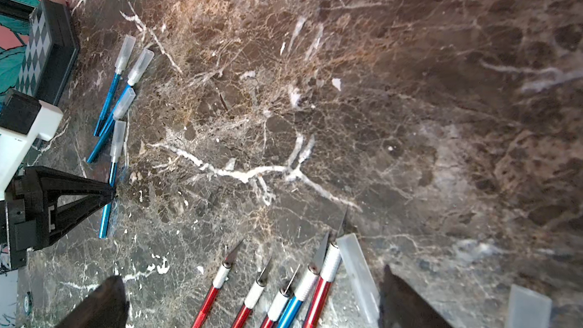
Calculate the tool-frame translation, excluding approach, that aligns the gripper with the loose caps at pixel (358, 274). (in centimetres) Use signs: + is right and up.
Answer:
(5.7, -4.6)
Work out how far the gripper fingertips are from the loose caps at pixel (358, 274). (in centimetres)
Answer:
8.4
